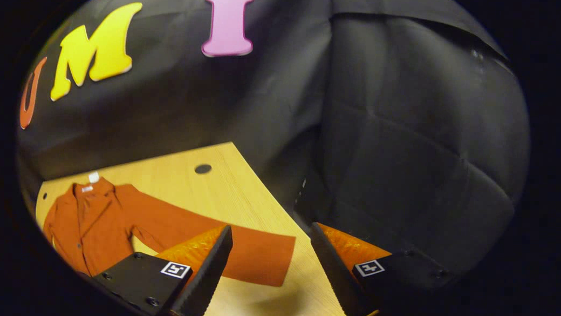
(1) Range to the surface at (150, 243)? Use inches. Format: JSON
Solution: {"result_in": 8.4}
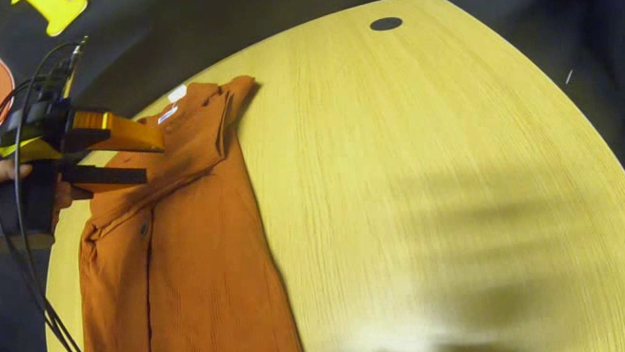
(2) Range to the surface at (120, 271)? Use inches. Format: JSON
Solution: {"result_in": 15.5}
